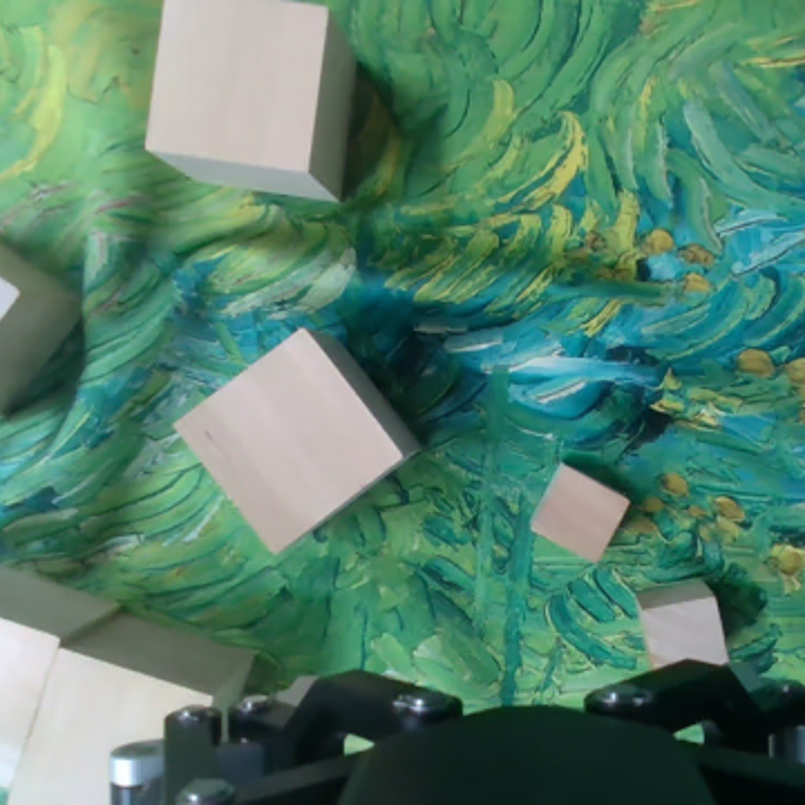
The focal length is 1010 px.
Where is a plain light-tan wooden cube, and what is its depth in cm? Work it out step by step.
Location: (298, 437)
Edges: (247, 370), (347, 502)
Apparent size = √((347 − 247)² + (502 − 370)²) = 166 px
True size ≈ 6.0 cm
Distance = focal length × true size ÷ apparent size = 1010 × 6.0 ÷ 166 = 36.5 cm
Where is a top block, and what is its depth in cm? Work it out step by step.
Location: (253, 86)
Edges: (155, 82), (348, 106)
Apparent size = √((348 − 155)² + (106 − 82)²) = 194 px
True size ≈ 7.1 cm
Distance = focal length × true size ÷ apparent size = 1010 × 7.1 ÷ 194 = 37.0 cm
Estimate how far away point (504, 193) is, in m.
0.423
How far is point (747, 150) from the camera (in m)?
0.425
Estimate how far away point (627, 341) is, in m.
0.421
